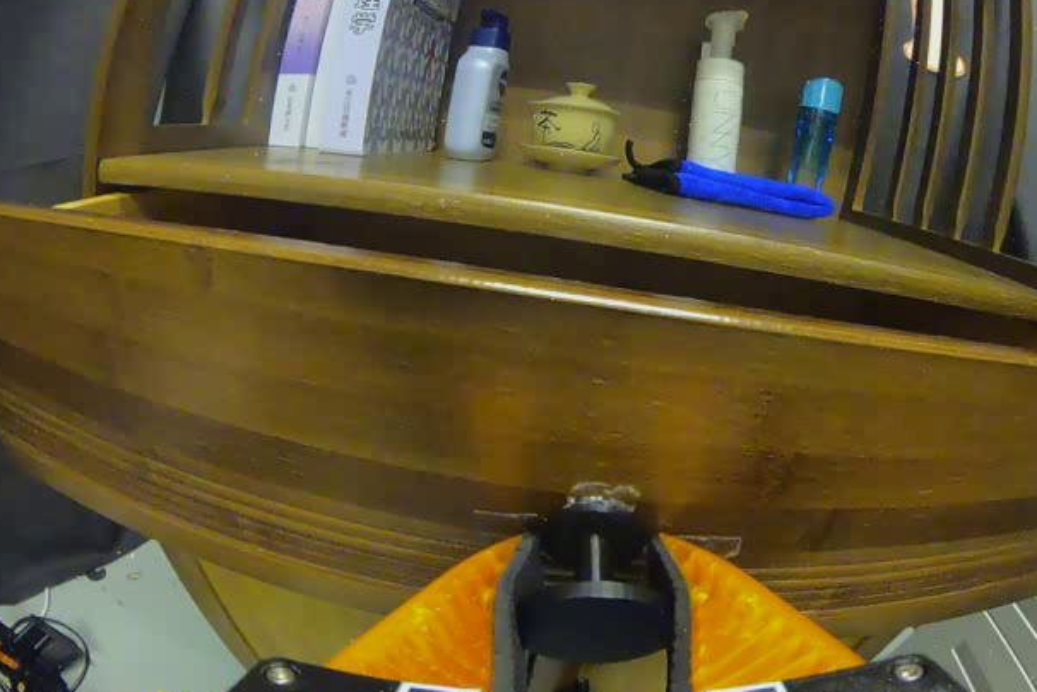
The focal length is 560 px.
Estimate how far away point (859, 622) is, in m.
0.160
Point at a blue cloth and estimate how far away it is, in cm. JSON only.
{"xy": [731, 185], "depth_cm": 37.8}
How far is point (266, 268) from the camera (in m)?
0.123
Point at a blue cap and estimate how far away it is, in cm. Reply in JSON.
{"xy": [491, 31], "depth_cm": 36.8}
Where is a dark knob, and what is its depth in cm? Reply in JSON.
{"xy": [591, 610], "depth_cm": 11.0}
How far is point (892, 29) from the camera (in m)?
0.444
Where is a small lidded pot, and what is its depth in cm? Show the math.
Pixel: (574, 125)
Edge pixels: (526, 128), (615, 128)
Size in the image = 615 - 526 = 89 px
Real size ≈ 6.9 cm
Distance from the camera = focal length × real size / size in the image = 560 × 6.9 / 89 = 43.4 cm
